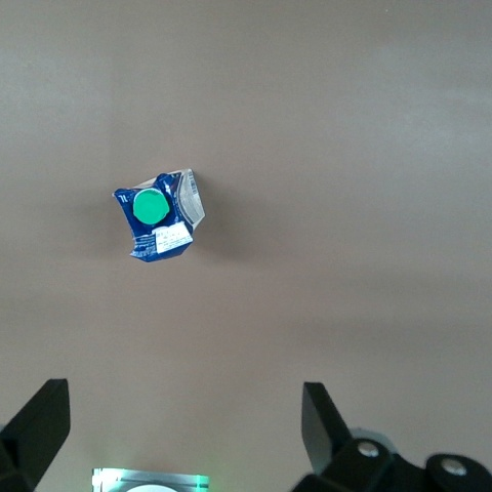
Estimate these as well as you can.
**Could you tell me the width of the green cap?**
Around 0.035 m across.

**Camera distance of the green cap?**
It's roughly 0.371 m from the lens.

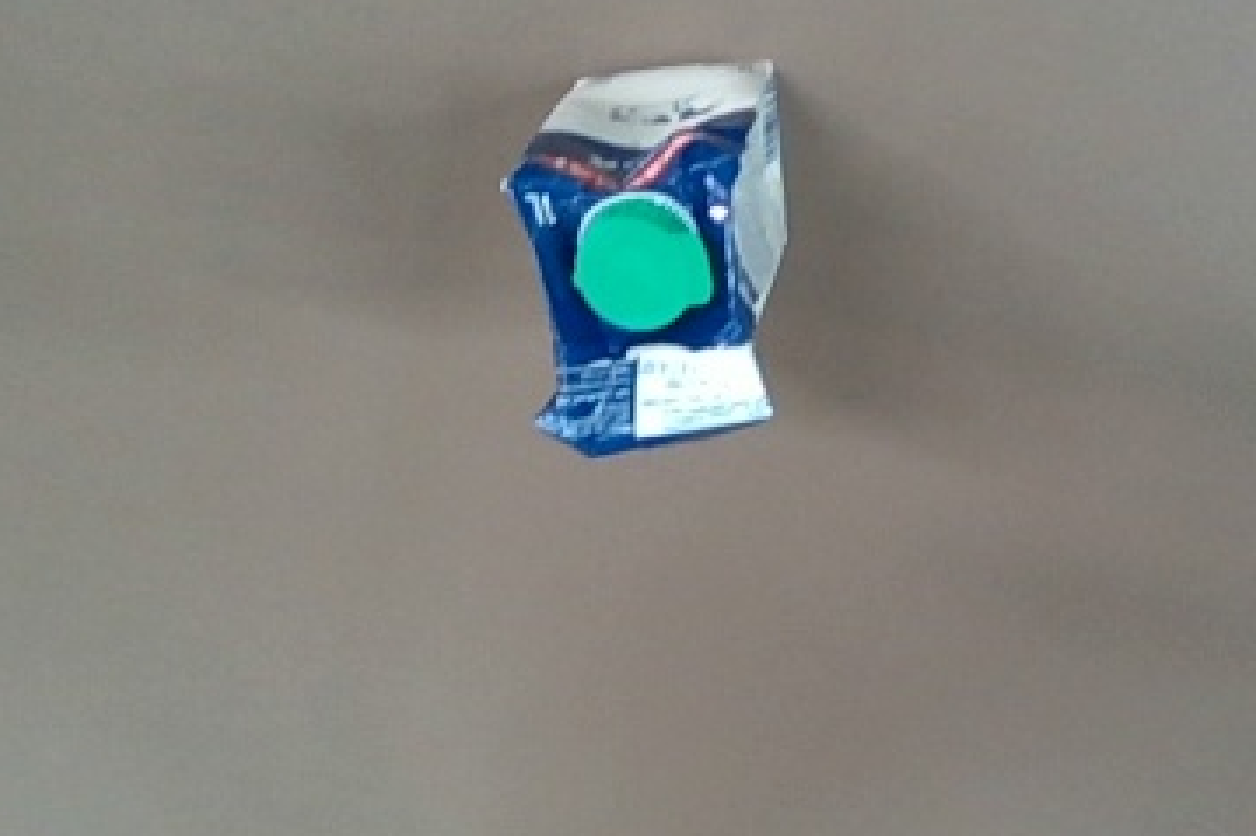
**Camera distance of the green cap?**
It's roughly 0.338 m from the lens.

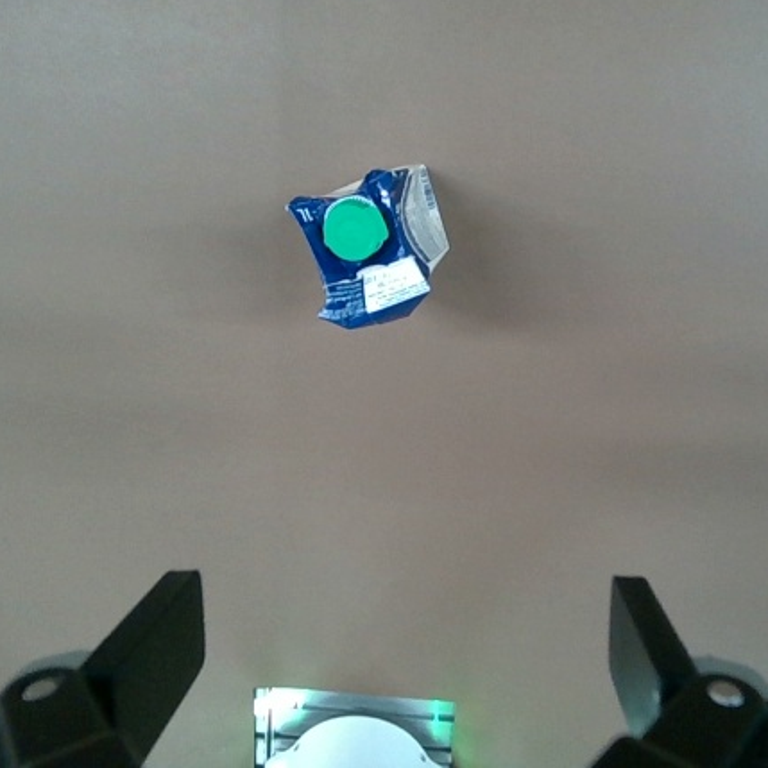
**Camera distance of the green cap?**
It's roughly 0.362 m from the lens.

